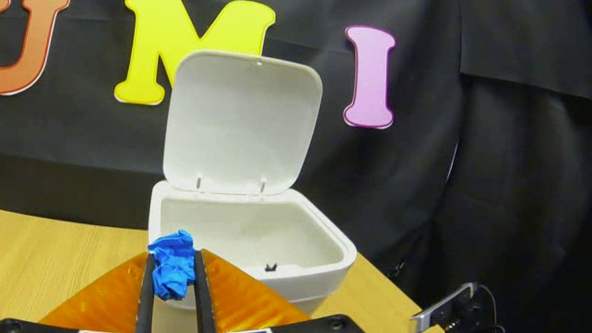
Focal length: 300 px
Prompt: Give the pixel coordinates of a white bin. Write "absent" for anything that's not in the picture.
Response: x=321, y=247

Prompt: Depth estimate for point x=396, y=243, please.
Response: 1038 millimetres

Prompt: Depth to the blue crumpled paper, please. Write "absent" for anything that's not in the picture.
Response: 122 millimetres

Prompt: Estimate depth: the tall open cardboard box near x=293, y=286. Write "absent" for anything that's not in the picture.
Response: absent

